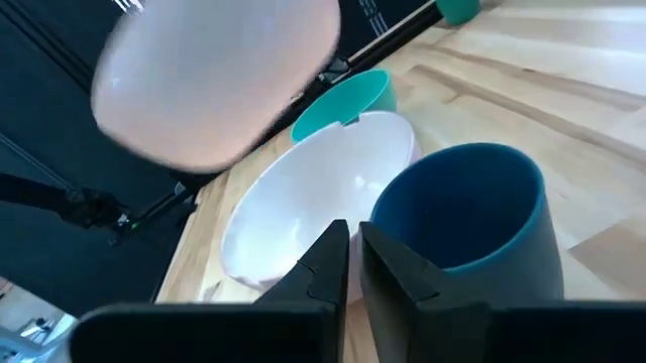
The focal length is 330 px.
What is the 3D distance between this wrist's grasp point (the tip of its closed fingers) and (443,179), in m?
0.099

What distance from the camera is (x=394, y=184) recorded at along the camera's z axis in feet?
0.602

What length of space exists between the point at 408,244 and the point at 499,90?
0.273 m

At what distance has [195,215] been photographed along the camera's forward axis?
2.195 feet

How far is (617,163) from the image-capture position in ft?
0.744

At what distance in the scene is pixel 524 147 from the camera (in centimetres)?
28.5

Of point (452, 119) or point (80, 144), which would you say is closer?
point (452, 119)

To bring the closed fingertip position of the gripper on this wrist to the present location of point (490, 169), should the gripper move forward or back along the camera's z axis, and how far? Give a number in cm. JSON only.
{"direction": "forward", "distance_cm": 6.1}

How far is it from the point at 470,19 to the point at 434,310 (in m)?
0.661

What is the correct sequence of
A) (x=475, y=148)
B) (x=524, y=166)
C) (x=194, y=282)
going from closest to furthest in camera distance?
(x=524, y=166)
(x=475, y=148)
(x=194, y=282)

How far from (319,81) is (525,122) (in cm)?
50.8

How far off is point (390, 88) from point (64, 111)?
5.293ft

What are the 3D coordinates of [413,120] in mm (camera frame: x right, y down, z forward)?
(118, -81, 432)

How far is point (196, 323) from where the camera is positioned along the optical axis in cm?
3.4

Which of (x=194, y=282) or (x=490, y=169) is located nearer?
(x=490, y=169)

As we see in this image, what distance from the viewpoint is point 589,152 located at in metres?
0.245

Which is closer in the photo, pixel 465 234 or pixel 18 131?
pixel 465 234

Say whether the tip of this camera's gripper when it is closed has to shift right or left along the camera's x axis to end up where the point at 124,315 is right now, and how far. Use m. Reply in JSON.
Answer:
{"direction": "left", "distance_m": 0.031}

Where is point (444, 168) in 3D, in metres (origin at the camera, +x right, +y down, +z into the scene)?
(0.068, -0.008, 0.184)

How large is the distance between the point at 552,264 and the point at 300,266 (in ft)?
0.395

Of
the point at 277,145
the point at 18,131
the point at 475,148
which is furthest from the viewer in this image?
the point at 18,131

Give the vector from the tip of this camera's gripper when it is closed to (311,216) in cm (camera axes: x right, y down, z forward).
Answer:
(-2.3, 1.7, 23.7)

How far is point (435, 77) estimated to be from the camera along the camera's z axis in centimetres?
49.2

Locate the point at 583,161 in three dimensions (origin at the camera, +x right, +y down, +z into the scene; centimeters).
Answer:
(19.4, -1.5, 24.2)

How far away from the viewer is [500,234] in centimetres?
19.3

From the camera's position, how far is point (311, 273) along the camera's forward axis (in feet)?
0.228

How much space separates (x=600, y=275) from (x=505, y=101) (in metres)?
0.219
